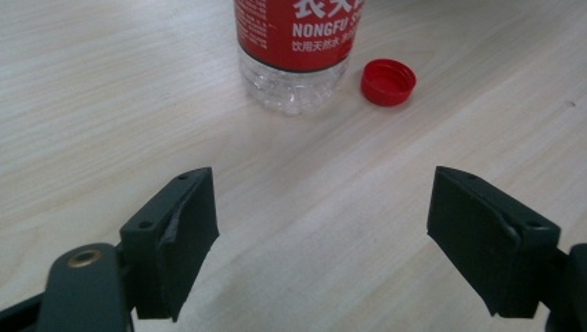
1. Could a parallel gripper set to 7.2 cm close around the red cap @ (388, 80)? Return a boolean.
true
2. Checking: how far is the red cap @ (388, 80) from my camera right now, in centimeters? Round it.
That's 19 cm.
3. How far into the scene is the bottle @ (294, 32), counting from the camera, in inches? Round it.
Roughly 5 in from the viewpoint.
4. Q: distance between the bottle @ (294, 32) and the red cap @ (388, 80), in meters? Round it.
It comes to 0.09 m.
